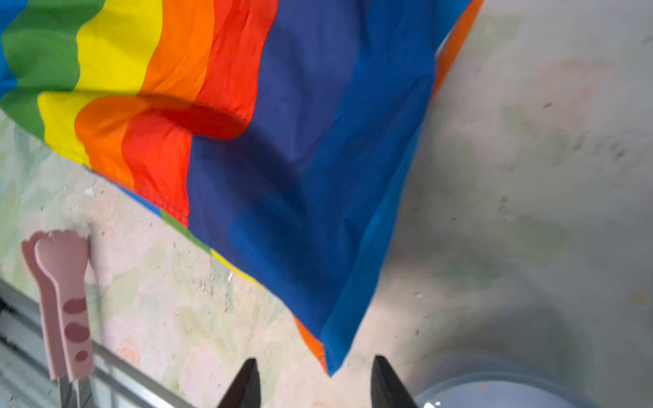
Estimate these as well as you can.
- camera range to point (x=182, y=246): 26.5 cm.
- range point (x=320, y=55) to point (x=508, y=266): 18.5 cm.
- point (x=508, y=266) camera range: 21.1 cm.
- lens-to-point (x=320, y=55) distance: 20.8 cm.
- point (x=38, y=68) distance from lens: 26.5 cm.
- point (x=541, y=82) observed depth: 21.7 cm.
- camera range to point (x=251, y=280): 24.8 cm.
